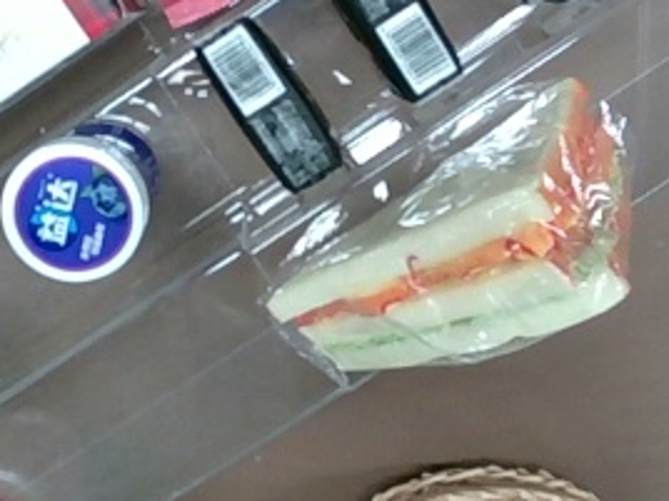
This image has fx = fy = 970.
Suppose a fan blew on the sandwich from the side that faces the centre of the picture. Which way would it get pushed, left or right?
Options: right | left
right
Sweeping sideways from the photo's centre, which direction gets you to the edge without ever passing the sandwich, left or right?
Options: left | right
left
